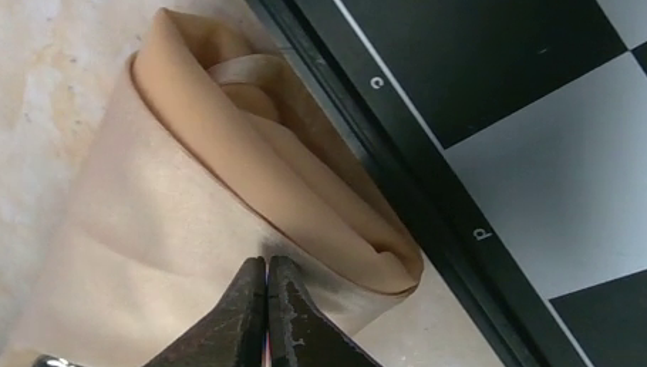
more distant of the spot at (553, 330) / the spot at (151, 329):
the spot at (151, 329)
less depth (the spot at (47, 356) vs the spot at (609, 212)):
the spot at (609, 212)
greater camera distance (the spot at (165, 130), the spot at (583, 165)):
the spot at (165, 130)
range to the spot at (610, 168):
0.11 meters
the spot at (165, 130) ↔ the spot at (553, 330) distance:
0.09 meters
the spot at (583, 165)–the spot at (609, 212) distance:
0.01 meters
